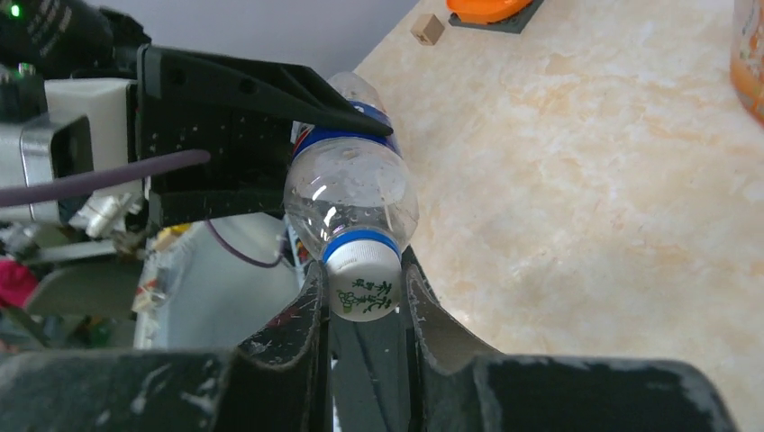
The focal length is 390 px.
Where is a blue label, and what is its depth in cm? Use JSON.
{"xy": [311, 134], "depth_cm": 21.8}
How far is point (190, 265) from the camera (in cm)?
77.1
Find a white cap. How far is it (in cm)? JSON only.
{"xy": [364, 261], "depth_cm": 13.3}
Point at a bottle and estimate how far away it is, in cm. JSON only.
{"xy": [351, 206], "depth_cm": 16.6}
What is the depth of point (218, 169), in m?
0.23
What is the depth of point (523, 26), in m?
0.46
